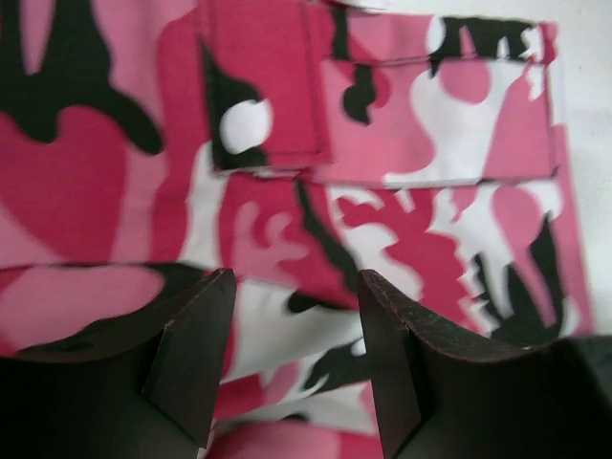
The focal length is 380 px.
**Tell me how far into the scene point 248,329 sits, measured from the camera. Report lengths in meters. Answer in JSON.**
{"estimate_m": 0.201}

**Need depth of point 190,435 from the camera. Report lengths in meters. Answer in JSON.**
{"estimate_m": 0.096}

**which one is more distant point 84,262 or point 455,257
Answer in JSON.**
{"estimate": "point 455,257"}

**I want to know how far point 398,235 is from the camera. Report lengths in meters. Answer in JSON.**
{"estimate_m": 0.235}

**If I'm looking through this camera, how far away is point 533,60 in meters? Answer in JSON.**
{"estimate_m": 0.274}

